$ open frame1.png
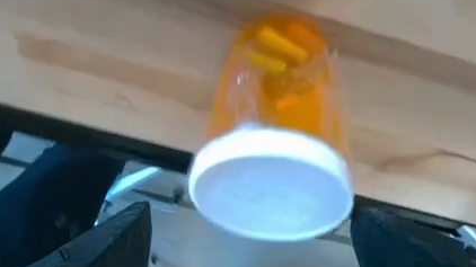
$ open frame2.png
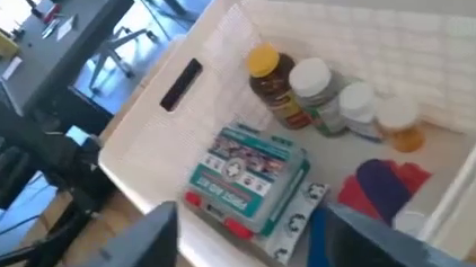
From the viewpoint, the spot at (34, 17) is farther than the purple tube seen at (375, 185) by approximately 89.6 cm.
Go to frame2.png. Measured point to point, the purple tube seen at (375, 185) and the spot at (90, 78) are 317.6 cm apart.
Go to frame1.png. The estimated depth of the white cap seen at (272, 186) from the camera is 9.7 cm.
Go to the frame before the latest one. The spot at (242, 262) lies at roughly 255.4 cm from the camera.
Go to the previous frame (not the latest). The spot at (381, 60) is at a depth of 14.3 cm.
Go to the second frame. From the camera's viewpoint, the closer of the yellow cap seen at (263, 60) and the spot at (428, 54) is the spot at (428, 54).
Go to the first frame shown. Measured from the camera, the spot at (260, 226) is 11.2 cm away.
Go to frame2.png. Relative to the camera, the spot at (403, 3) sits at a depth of 33.7 cm.
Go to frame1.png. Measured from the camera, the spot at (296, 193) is 9.8 cm away.
